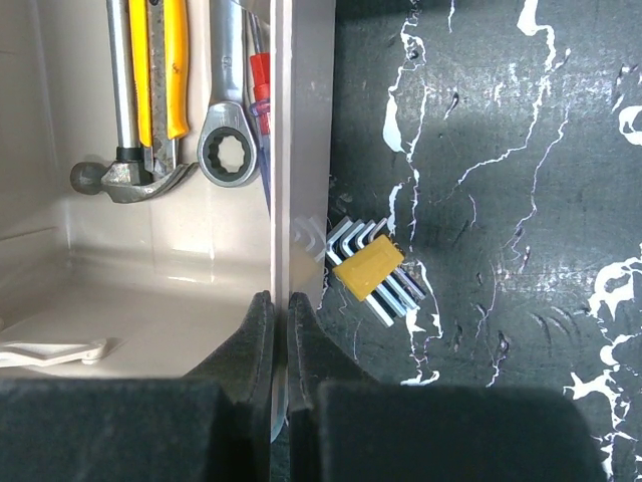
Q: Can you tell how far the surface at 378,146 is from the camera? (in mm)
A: 222
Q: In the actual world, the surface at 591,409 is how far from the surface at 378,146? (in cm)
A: 16.8
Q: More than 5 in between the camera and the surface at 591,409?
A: yes
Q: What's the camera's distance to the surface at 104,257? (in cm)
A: 26.8
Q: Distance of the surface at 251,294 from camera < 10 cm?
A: no
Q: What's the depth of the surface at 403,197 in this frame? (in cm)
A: 22.4
